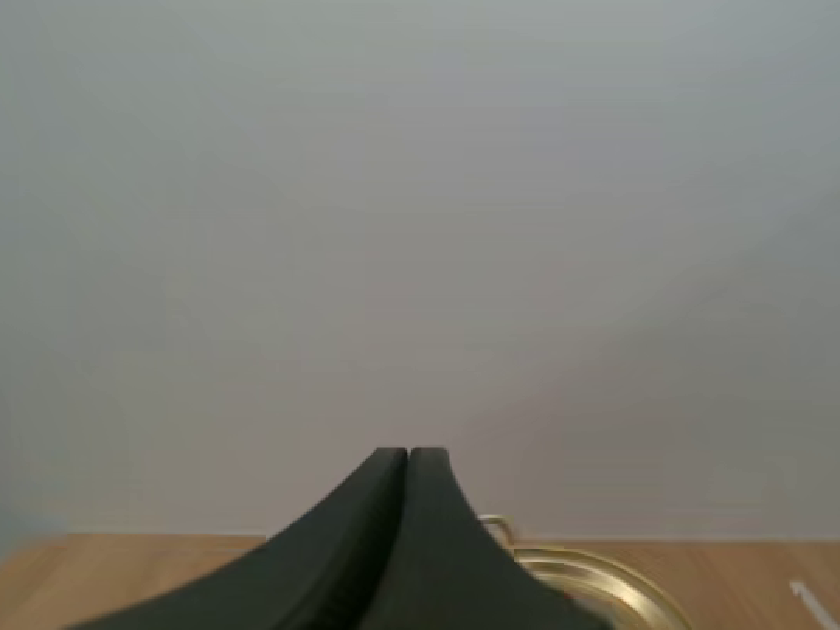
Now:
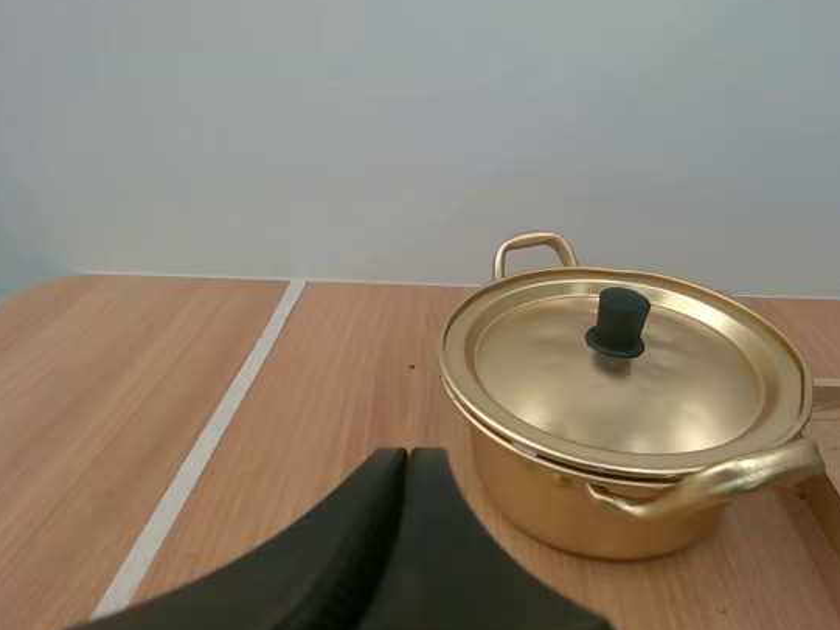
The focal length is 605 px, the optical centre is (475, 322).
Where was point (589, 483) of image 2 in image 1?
out of view
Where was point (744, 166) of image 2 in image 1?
[661, 435]
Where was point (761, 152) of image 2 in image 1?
[673, 424]
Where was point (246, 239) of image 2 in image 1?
[228, 500]
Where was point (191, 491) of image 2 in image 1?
out of view
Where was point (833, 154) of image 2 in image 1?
[731, 424]
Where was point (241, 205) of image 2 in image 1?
[227, 471]
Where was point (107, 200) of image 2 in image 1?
[105, 468]
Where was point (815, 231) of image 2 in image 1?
[728, 485]
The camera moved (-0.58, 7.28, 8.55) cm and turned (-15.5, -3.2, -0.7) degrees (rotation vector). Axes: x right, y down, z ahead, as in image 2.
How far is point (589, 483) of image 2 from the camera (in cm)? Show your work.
Match in image 1: out of view, so can't triangulate
Depth ≈ 22.6 cm
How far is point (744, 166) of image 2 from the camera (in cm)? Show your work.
Match in image 1: (661, 435)
Lens distortion: small
Corrected for the turn = (661, 435) rotated by (15.5, 3.2, 0.7) degrees = (696, 273)
Parallax in y = 273 - 166 = 107 px
Pixels from centre = 273 - 322 = -49 px
Depth = (focal length · move down - pixels from centre · move ahead) / parallax = (605 · 7.28 - (-49) · 8.55) / 107 = (4404.4 - (-418.95)) / 107 = 4823.35 / 107 = 45.1 cm
